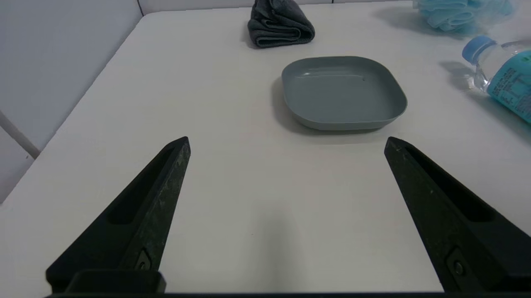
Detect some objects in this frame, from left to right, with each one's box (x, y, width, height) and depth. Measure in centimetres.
dark gray towel: [248, 0, 67, 48]; 41.7 cm
gray plastic tray: [282, 56, 125, 74]; 32.9 cm
clear plastic bottle: [462, 36, 69, 87]; 28.8 cm

